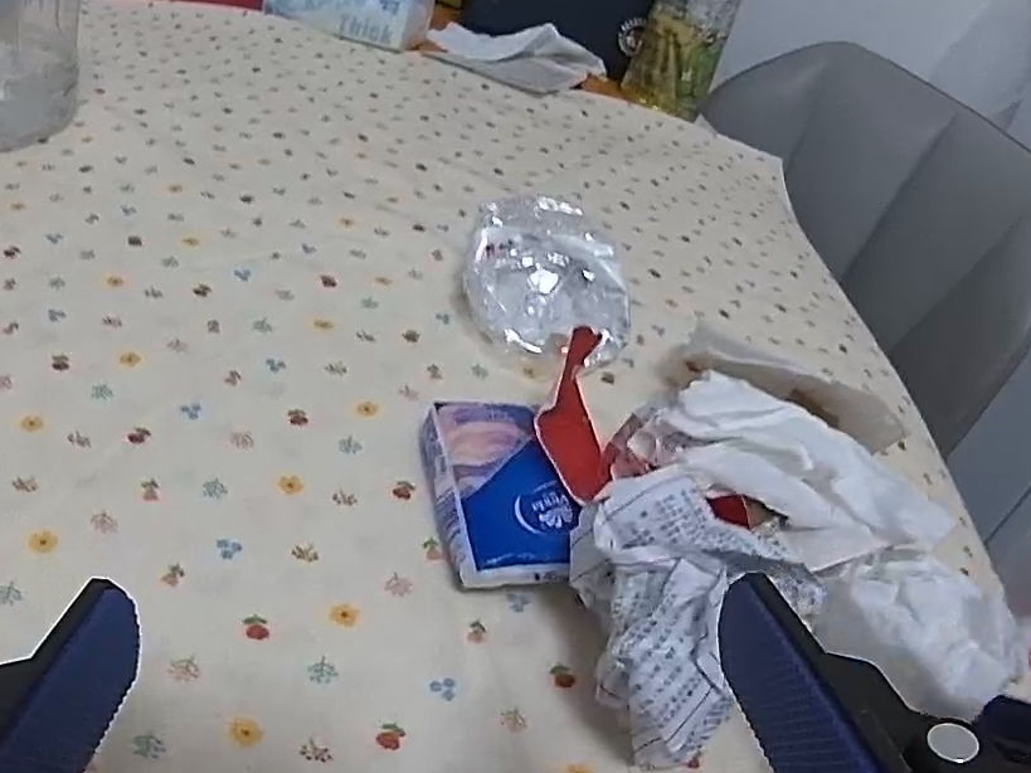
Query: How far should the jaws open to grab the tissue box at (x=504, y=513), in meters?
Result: 0.039 m.
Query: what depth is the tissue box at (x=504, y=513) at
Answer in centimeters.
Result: 22.9 cm.
